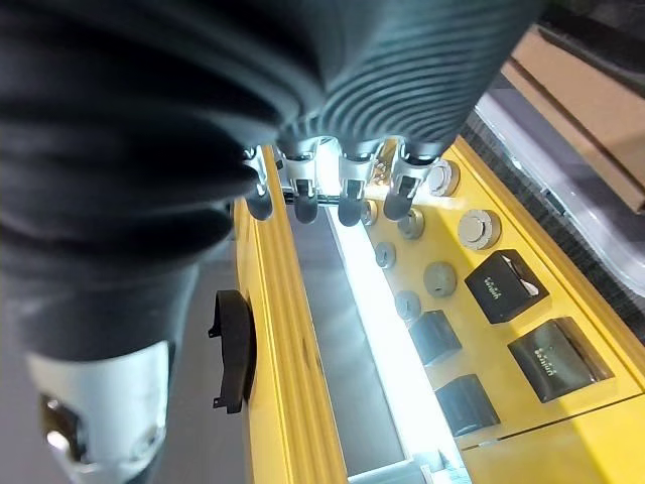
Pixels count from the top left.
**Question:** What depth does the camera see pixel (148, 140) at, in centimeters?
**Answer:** 5.7cm, roughly.

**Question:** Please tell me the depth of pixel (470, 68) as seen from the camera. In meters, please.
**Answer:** That's 0.075m.

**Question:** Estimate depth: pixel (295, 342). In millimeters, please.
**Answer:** That's 372mm.

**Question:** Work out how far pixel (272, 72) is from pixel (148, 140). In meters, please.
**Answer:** Straight line: 0.027m.

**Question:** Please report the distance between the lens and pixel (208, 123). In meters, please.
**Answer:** Roughly 0.062m from the viewpoint.

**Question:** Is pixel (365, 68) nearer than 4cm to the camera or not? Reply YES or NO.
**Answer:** NO.

